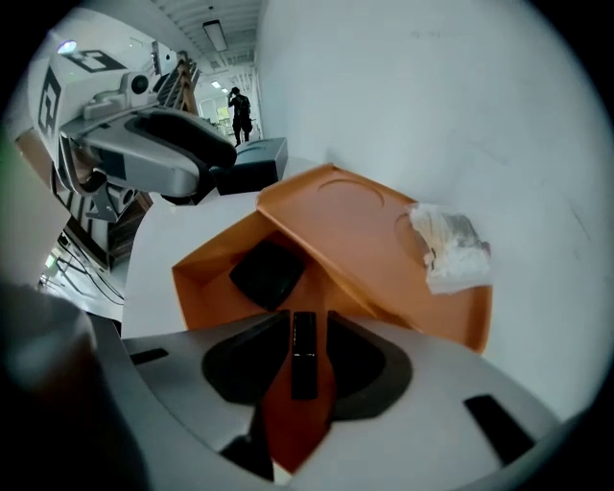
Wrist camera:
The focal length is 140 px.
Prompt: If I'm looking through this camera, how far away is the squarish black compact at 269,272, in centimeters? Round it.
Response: 15

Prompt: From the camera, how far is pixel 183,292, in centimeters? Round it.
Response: 11

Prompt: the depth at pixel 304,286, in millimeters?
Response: 160

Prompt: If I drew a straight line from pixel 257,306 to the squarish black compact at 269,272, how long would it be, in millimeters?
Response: 39

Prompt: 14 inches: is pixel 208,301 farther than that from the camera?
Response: No

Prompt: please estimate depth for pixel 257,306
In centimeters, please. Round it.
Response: 15

